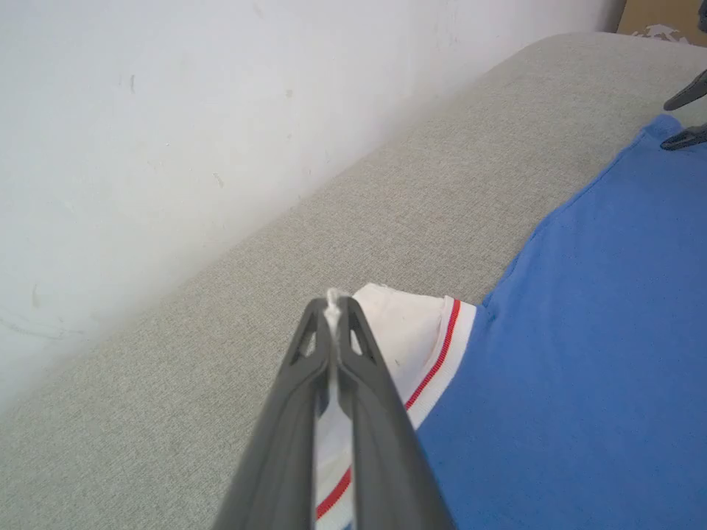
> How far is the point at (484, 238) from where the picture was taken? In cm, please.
About 27.3 centimeters.
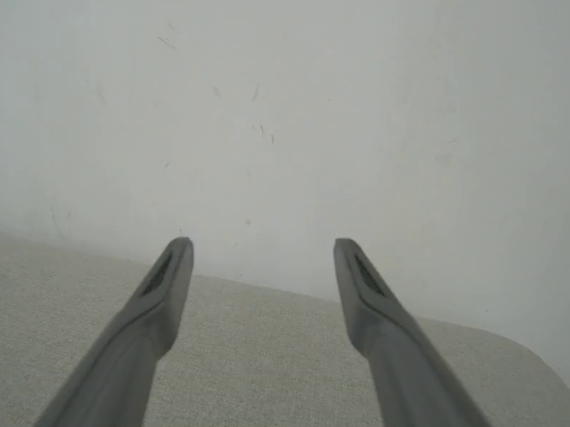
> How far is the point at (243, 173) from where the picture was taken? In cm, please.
About 58.7 centimeters.
